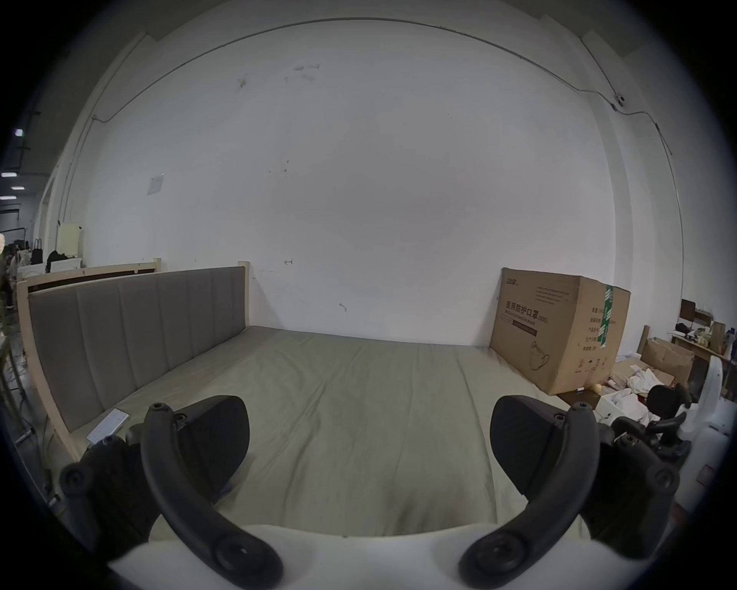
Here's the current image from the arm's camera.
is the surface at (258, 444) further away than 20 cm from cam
Yes
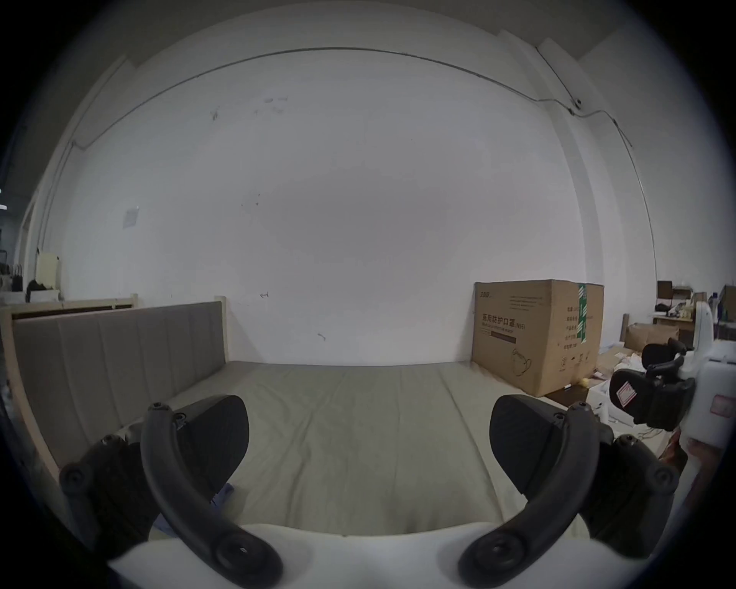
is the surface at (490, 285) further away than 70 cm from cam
Yes
